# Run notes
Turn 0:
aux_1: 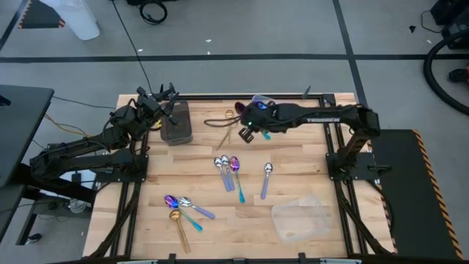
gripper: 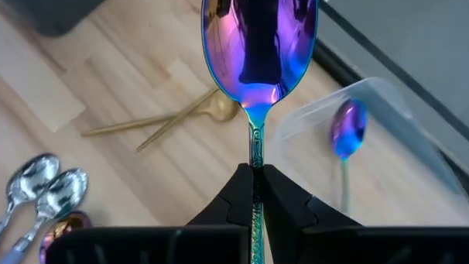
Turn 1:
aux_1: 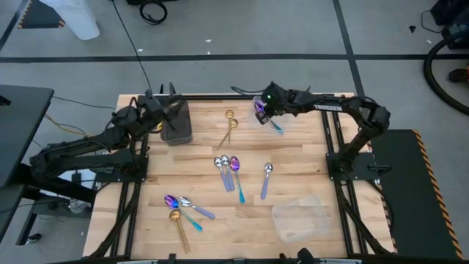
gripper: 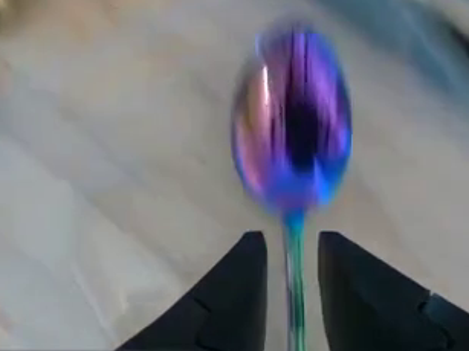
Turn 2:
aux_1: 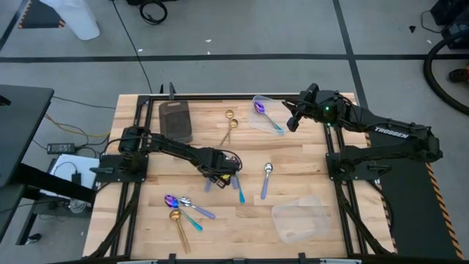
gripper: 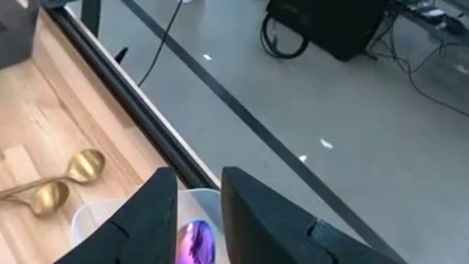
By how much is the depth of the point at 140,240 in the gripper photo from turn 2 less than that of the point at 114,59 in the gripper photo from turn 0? 23.2 cm
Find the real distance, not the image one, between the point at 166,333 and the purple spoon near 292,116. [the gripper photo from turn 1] 10.0 cm
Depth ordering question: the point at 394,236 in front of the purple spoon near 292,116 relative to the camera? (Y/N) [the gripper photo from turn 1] N
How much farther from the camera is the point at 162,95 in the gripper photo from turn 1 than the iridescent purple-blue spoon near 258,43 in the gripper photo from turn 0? 11.5 cm
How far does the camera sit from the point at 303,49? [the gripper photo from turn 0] 9.8 cm
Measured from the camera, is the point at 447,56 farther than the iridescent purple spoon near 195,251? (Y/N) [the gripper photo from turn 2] Y
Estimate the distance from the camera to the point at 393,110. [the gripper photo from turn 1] 20.8 cm
